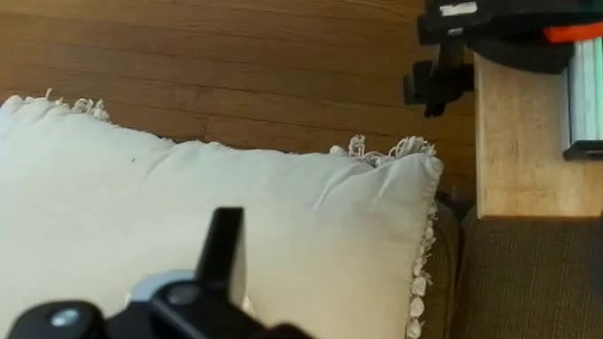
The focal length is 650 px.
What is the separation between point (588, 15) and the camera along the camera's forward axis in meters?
0.362

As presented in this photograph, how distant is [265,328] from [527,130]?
34.0cm

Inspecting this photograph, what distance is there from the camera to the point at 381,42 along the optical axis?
1.386 metres

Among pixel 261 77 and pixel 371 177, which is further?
pixel 261 77

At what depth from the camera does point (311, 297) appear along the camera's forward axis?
1.635 ft

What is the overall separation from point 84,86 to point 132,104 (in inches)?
5.24

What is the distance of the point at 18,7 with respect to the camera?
1.567 m

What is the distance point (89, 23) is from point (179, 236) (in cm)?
114.5

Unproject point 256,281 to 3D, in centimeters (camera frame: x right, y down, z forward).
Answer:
(-3.5, 8.8, 50.7)

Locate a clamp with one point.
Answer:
(511, 22)

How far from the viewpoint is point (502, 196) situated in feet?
1.309

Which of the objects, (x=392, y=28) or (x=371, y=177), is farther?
(x=392, y=28)

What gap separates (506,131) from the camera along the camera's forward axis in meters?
0.407

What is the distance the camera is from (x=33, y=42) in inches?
60.79

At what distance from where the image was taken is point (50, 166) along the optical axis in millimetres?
583

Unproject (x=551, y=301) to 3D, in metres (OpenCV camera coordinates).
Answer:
(0.230, 0.122, 0.600)

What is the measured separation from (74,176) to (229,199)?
0.147m

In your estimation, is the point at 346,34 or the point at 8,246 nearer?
the point at 8,246
